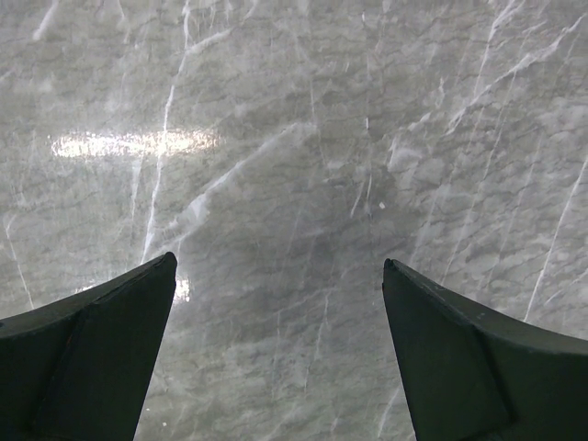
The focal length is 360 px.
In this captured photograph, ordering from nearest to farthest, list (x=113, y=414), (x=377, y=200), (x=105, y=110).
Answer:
1. (x=113, y=414)
2. (x=105, y=110)
3. (x=377, y=200)

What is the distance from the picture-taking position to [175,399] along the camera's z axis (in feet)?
0.788

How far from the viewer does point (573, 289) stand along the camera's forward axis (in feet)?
0.905

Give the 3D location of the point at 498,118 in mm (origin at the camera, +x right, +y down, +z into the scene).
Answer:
(144, -73, 249)

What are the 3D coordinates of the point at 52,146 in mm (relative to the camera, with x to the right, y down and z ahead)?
(-141, -45, 210)

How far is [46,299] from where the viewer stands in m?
0.220

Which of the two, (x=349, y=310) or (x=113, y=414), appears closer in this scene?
(x=113, y=414)

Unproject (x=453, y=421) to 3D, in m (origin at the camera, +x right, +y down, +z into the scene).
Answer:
(0.038, 0.047, 0.084)

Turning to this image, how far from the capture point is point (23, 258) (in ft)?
0.705

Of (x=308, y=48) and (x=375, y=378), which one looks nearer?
(x=308, y=48)

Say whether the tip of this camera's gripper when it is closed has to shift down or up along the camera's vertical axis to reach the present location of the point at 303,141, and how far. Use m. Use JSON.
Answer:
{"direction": "up", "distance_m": 0.070}

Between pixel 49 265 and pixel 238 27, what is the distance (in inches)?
7.31

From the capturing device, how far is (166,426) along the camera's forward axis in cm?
24.2

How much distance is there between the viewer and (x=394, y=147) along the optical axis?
24.0 centimetres

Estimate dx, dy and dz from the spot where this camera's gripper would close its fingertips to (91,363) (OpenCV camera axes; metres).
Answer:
(-0.044, 0.017, -0.061)

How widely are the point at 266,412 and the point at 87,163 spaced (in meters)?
0.202

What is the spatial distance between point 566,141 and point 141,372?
0.306 meters

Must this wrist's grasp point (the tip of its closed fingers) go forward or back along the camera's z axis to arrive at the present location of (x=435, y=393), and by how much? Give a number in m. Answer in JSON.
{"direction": "back", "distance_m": 0.055}

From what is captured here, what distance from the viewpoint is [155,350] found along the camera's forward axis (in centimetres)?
12.9

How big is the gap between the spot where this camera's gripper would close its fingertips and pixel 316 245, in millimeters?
94

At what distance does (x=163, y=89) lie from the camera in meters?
0.215

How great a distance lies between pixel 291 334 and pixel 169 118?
0.161 meters

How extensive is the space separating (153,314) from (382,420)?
21.4 centimetres

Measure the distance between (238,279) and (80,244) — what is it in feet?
0.325

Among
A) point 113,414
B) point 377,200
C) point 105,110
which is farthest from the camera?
point 377,200

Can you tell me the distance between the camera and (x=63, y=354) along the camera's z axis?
7.8 centimetres
